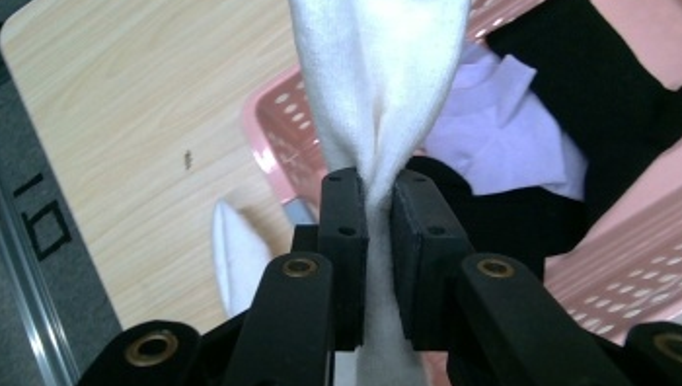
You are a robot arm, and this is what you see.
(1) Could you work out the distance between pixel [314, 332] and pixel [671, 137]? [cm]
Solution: 29.5 cm.
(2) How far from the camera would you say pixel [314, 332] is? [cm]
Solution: 6.0 cm.
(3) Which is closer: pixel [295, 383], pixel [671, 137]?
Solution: Pixel [295, 383].
